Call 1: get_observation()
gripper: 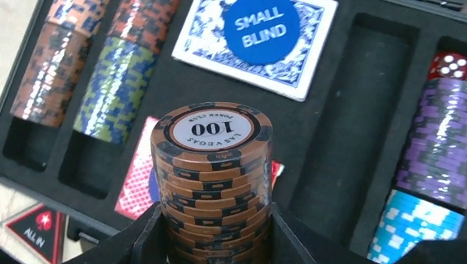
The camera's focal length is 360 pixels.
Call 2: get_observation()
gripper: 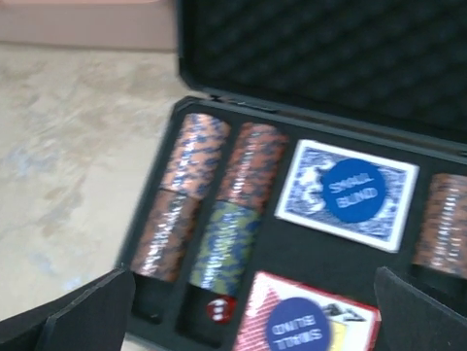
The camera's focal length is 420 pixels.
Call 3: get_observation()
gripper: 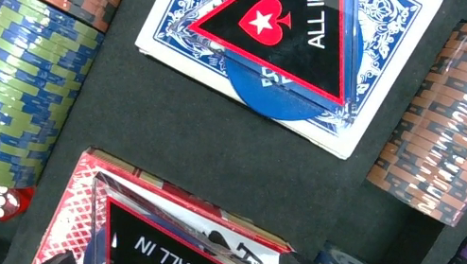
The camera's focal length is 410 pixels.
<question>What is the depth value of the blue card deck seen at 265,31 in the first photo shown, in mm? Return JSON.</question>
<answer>{"answer_mm": 224}</answer>
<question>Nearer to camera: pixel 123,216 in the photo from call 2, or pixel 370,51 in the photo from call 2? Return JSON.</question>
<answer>{"answer": "pixel 370,51 in the photo from call 2"}</answer>
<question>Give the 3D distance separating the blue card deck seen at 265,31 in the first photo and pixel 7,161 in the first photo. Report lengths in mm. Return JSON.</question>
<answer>{"answer_mm": 208}</answer>
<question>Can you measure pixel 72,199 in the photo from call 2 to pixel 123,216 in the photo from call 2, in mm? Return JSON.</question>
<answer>{"answer_mm": 63}</answer>
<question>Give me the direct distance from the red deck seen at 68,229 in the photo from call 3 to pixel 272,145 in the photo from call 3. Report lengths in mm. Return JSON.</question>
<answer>{"answer_mm": 85}</answer>
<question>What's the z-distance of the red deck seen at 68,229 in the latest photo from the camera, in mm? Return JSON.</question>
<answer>{"answer_mm": 150}</answer>
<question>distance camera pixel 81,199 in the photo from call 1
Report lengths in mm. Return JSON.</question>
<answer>{"answer_mm": 247}</answer>
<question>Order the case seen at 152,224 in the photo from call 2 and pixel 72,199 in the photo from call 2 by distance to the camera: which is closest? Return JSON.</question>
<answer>{"answer": "case seen at 152,224 in the photo from call 2"}</answer>
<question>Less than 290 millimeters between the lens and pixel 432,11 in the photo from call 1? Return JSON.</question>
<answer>{"answer": true}</answer>
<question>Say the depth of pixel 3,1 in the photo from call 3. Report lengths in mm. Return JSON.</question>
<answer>{"answer_mm": 130}</answer>
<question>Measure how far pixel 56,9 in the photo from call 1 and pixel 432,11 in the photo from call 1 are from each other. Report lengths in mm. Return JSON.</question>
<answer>{"answer_mm": 247}</answer>
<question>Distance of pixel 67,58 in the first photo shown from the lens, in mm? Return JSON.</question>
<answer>{"answer_mm": 245}</answer>
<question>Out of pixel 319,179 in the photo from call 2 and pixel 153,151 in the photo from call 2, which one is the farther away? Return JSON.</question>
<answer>{"answer": "pixel 153,151 in the photo from call 2"}</answer>
